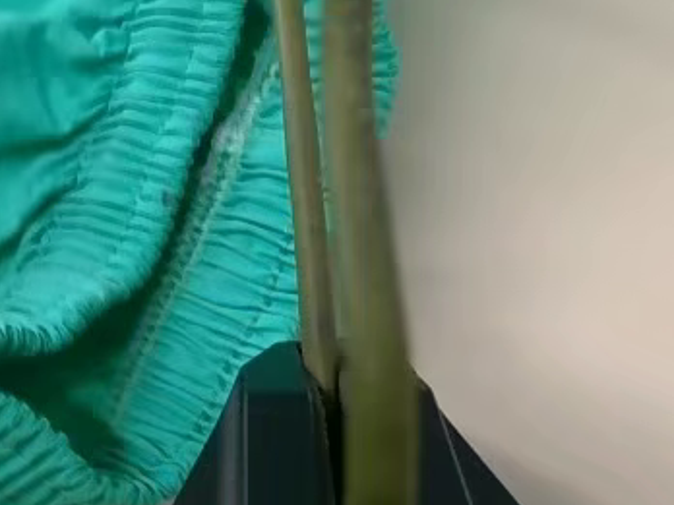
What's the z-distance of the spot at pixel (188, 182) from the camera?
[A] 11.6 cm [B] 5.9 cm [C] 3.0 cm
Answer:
A
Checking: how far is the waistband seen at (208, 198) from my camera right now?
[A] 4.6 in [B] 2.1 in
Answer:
A
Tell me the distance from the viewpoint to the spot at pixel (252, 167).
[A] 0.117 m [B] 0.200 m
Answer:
A
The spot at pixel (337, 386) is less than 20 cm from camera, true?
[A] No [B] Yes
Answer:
B
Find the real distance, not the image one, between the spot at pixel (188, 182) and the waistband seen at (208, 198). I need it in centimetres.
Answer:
0.4 cm
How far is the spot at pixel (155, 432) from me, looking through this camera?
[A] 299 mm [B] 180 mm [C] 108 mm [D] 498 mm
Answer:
C
